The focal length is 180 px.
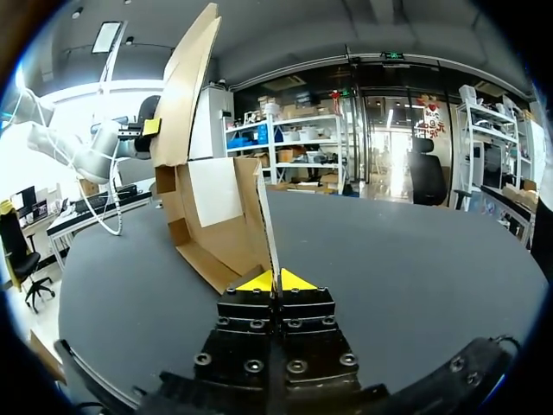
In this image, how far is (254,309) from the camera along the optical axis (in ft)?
0.242

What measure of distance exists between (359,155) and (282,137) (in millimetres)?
1314

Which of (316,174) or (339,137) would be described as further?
(316,174)

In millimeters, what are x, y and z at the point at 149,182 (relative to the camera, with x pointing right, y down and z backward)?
(-1784, -345, -2065)

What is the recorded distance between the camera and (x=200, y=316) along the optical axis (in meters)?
0.140

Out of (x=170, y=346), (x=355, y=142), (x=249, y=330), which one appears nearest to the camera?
(x=249, y=330)

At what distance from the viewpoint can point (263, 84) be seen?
349.4cm

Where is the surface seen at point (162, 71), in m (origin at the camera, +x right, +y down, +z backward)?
(-2.018, -2.367, -1.992)

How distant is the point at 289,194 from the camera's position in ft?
1.994

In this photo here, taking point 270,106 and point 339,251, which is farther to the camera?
point 270,106

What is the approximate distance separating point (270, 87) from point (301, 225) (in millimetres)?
4383

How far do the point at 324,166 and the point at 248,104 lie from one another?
255.6 centimetres

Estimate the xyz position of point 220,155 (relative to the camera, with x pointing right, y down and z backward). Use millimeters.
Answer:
(-1209, -1105, -3602)

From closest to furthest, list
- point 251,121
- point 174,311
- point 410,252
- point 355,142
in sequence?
point 174,311, point 410,252, point 355,142, point 251,121

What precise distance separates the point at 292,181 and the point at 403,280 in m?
3.054

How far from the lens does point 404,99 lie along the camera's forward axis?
8.239ft

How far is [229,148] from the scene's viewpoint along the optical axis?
3515 millimetres

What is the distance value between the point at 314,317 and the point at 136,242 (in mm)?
387

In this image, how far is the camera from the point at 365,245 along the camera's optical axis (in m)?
0.248

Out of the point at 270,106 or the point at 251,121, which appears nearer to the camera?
the point at 270,106

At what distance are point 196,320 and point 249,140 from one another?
138.33 inches

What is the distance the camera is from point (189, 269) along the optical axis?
0.726 ft

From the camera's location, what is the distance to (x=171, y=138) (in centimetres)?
14.9
